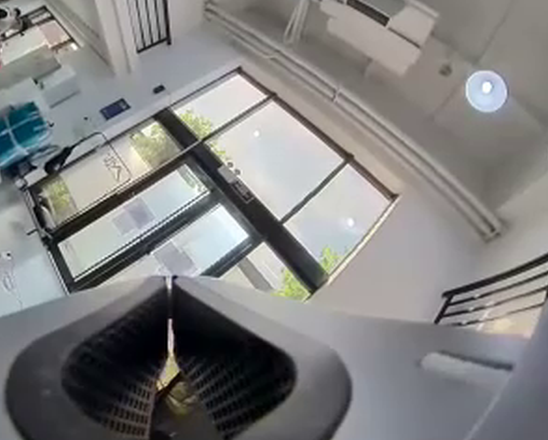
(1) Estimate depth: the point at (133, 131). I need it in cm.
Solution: 387 cm
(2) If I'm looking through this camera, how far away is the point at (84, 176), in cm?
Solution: 344 cm
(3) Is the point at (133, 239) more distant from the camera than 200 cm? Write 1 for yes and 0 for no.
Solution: 1
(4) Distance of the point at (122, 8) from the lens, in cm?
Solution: 283 cm
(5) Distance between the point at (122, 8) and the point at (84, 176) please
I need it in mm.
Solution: 2629 mm
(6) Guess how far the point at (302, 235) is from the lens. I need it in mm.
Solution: 3923 mm
